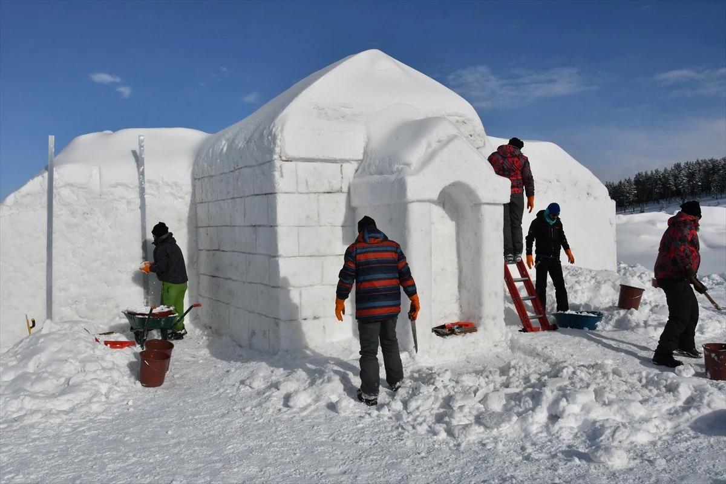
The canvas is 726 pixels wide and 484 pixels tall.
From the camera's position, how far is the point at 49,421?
4.76 metres

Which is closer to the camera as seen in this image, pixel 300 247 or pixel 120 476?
pixel 120 476

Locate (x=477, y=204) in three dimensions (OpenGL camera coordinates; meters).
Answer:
(1.33, 0.43, -6.47)

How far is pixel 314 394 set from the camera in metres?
4.99

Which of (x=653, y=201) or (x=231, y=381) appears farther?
(x=653, y=201)

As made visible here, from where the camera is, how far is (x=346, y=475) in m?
3.60

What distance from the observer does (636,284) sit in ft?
31.4

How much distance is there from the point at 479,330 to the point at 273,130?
132 inches

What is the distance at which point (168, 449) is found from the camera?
163 inches

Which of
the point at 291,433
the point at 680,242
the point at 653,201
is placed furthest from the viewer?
the point at 653,201

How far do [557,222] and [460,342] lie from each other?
2.64 meters

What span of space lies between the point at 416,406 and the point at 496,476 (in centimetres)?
110

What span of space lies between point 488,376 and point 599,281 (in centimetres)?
478

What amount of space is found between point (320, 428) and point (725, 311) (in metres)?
7.25

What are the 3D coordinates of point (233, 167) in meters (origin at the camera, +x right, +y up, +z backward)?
(-1.75, 1.01, -7.50)

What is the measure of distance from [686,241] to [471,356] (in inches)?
97.0

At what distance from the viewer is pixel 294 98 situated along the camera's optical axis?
6.93 m

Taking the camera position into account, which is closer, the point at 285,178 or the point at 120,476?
the point at 120,476

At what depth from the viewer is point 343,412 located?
465 cm

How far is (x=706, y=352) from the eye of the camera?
16.6ft

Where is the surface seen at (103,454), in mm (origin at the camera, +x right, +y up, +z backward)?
(-1907, -1561, -4070)

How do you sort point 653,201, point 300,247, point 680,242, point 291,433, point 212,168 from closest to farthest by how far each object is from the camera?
1. point 291,433
2. point 680,242
3. point 300,247
4. point 212,168
5. point 653,201

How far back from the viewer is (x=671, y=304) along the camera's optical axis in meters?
5.62
